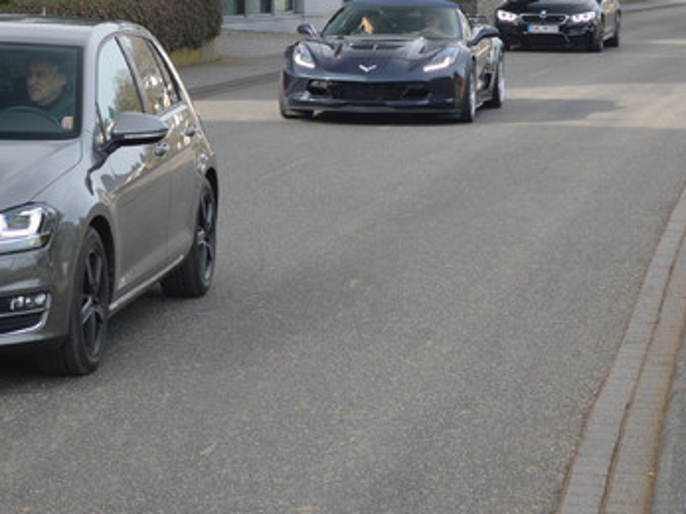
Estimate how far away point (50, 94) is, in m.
8.85
